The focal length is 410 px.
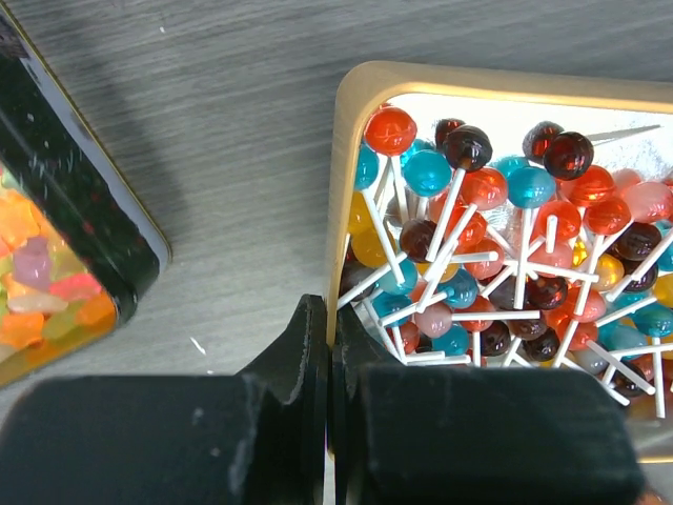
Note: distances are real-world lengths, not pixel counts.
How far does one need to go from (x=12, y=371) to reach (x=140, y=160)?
10.0 cm

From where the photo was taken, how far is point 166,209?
0.618 feet

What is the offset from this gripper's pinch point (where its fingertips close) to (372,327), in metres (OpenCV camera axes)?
(0.017, 0.009, 0.005)

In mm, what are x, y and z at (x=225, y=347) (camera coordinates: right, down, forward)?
(-59, 49, 216)

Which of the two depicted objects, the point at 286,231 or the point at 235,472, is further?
the point at 286,231

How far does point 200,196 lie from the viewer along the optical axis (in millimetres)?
187

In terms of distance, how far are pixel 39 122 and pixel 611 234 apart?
0.682ft

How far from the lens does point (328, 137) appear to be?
18.1 cm

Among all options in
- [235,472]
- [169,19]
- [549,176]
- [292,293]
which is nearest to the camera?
[235,472]

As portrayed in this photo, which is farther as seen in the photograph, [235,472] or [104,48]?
[104,48]

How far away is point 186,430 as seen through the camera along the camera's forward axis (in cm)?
3.1

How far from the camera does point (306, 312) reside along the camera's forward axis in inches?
4.81

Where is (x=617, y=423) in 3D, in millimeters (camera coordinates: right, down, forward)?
(22, 13, 32)

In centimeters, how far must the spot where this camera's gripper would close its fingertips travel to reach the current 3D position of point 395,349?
3.1

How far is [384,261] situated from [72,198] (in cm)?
11.2

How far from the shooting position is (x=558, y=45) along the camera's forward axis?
0.567 feet

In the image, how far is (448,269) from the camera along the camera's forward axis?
0.481 ft

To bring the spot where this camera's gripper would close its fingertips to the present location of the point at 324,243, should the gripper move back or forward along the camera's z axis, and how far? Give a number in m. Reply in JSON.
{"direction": "forward", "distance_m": 0.049}

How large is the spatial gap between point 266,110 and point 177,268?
0.086 metres

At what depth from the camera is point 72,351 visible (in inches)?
5.90

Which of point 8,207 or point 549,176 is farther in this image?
point 8,207

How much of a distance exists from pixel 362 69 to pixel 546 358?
13.1 centimetres

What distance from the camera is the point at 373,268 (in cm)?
14.4

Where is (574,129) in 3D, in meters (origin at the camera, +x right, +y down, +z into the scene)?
(0.087, -0.046, 0.150)

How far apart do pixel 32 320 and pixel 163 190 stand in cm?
8.3

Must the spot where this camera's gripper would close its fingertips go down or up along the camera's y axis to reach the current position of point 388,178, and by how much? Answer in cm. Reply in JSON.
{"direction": "up", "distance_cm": 4.4}

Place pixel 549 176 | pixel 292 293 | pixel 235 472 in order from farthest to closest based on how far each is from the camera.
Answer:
pixel 292 293, pixel 549 176, pixel 235 472
